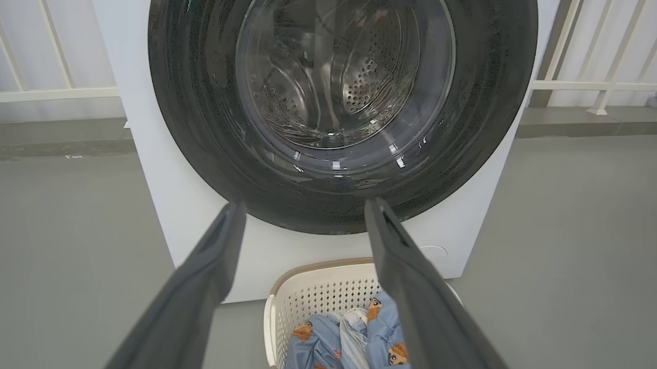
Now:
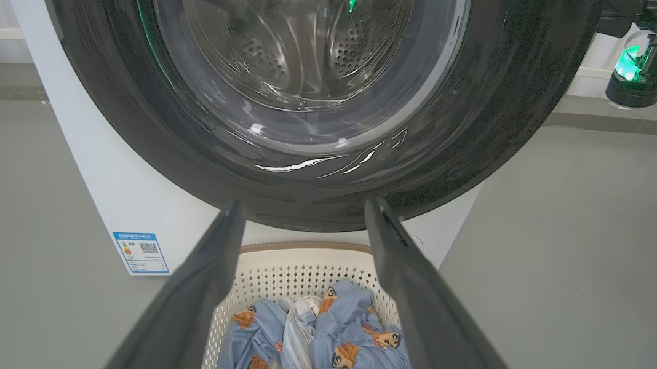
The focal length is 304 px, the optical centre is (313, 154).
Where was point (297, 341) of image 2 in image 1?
[353, 347]
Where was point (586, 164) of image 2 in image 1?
[576, 168]
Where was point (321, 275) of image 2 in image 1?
[362, 288]
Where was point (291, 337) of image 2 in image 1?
[348, 344]
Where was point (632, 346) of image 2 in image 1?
[643, 324]
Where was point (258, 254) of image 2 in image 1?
[309, 274]
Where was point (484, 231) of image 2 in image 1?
[496, 237]
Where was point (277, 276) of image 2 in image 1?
[324, 293]
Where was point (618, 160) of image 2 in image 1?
[604, 162]
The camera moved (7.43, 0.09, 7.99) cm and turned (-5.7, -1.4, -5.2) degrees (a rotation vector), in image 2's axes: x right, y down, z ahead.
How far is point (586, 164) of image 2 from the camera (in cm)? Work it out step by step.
Same point in image 1: (576, 168)
Lens distortion: too large to triangulate
Depth: about 102.3 cm
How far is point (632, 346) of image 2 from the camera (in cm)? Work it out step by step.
Same point in image 1: (643, 324)
Lens distortion: too large to triangulate
Depth: about 50.4 cm
